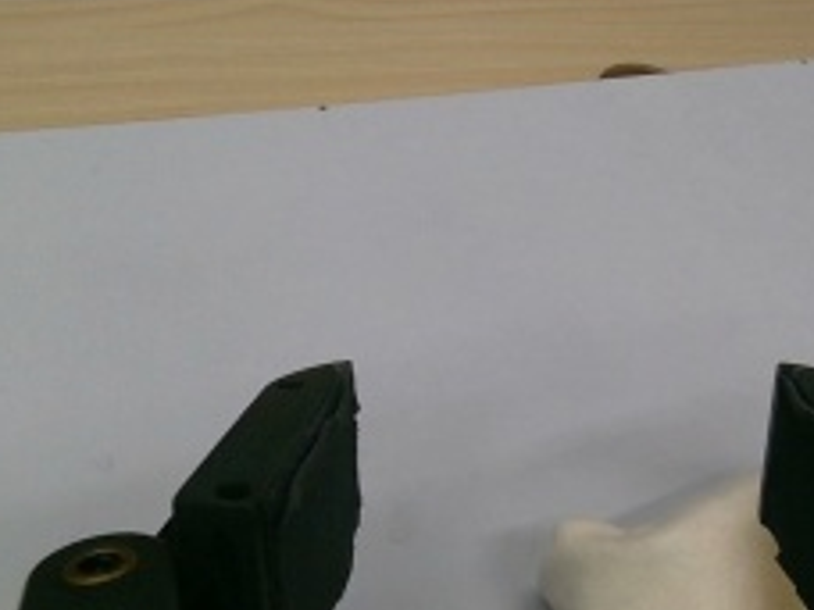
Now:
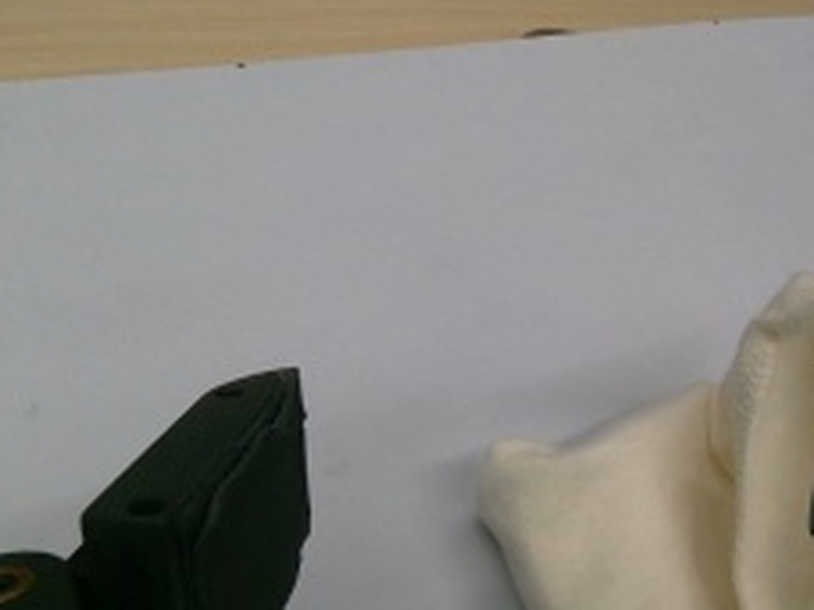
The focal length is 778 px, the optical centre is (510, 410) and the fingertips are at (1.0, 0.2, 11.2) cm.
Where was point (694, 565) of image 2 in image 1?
out of view
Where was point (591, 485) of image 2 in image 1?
[660, 572]
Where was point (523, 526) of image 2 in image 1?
out of view
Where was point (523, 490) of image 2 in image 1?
[589, 575]
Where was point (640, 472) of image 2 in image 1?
[710, 560]
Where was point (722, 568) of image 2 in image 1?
out of view
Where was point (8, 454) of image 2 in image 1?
[86, 508]
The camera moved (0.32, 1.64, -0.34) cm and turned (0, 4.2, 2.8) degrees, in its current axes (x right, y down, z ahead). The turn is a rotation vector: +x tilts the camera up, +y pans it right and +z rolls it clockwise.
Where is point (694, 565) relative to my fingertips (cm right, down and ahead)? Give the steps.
Match in image 1: out of view, so can't triangulate
Depth by eye ≈ 16.6 cm
Right of the camera = (x − centre x) × depth ÷ focal length = (694 − 510) × 16.6 ÷ 778 = 3.9 cm
Down from the camera = (y − centre y) × depth ÷ focal length = (565 − 410) × 16.6 ÷ 778 = 3.3 cm
From the fingertips = (right, down, depth) − fingertips = (3.9, 3.3, 16.6) − (1.0, 0.2, 11.2) = (2.9, 3.1, 5.4) cm
Would the fingertips close on that exact spot? no
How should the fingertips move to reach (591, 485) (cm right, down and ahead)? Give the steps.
Match in image 1: (660, 572)
Lens distortion: small
Corrected for the turn = (660, 572) rotated by (0, -4.2, -2.8) degrees = (609, 564)
Parallax in y = 564 − 485 = 79 px
Pixels from centre = 564 − 410 = 154 px
Depth = (focal length × move down − pixels from centre × move ahead) ÷ parallax = (778 × 1.64 − 154 × (-0.34)) ÷ 79 = (1275.92 − (-52.36)) ÷ 79 = 1328.28 ÷ 79 = 16.8 cm
Right of the camera = (x − centre x) × depth ÷ focal length = (591 − 510) × 16.8 ÷ 778 = 1.7 cm
Down from the camera = (y − centre y) × depth ÷ focal length = (485 − 410) × 16.8 ÷ 778 = 1.6 cm
From the fingertips = (right, down, depth) − fingertips = (1.7, 1.6, 16.8) − (1.0, 0.2, 11.2) = (0.7, 1.4, 5.6) cm
Would the fingertips close on that exact spot? no
